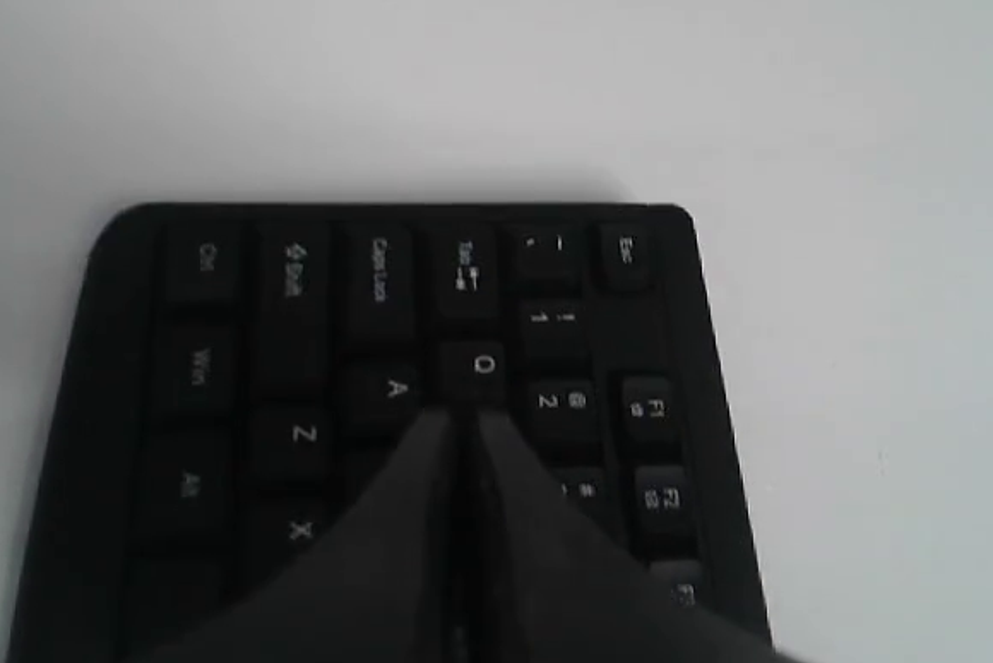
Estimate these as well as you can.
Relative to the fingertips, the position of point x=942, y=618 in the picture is lower.
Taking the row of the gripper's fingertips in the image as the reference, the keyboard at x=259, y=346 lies above it.
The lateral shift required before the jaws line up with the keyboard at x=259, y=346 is 41 mm left.
